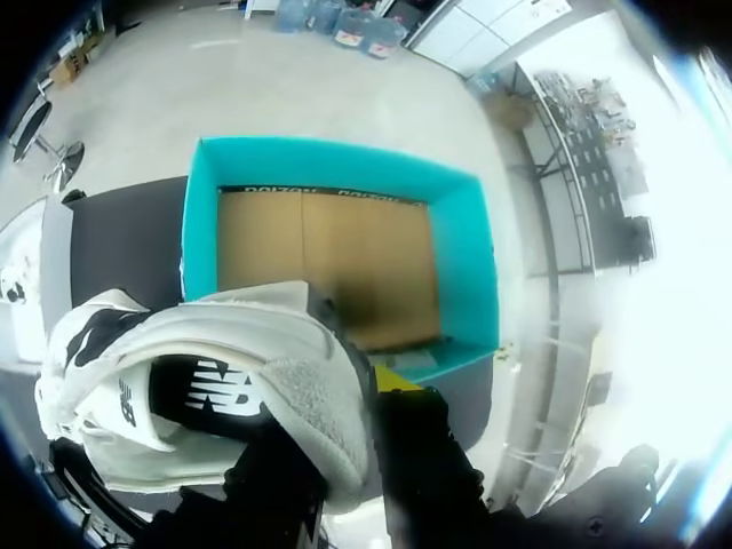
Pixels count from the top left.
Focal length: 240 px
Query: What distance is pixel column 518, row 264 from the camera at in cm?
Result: I'd say 186cm.
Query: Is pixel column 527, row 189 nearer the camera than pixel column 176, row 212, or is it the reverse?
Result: Pixel column 176, row 212 is closest.
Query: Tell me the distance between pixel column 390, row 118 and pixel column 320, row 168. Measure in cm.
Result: Somewhere around 150cm.
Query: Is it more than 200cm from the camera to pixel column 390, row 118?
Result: No.
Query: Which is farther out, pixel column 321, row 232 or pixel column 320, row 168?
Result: I'd go with pixel column 321, row 232.
